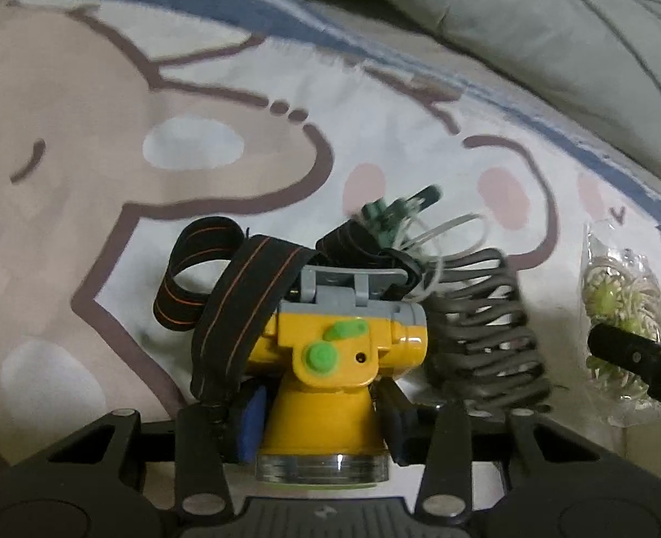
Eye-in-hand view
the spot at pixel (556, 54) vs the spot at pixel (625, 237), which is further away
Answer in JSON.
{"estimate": "spot at pixel (556, 54)"}

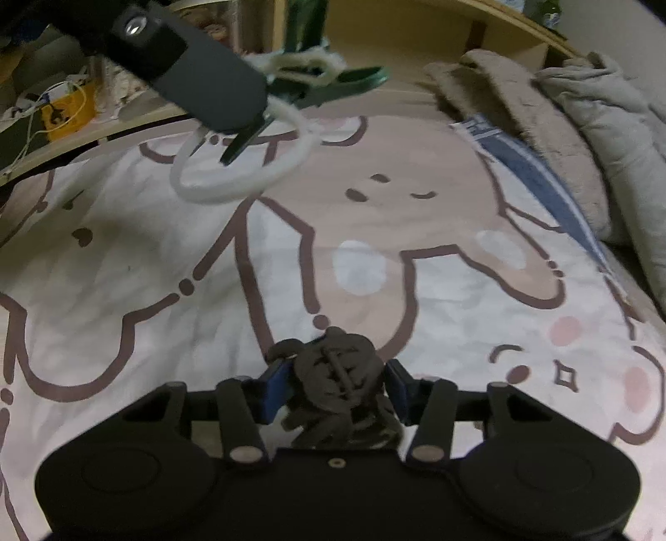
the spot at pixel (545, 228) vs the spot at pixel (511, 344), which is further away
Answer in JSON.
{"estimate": "spot at pixel (545, 228)"}

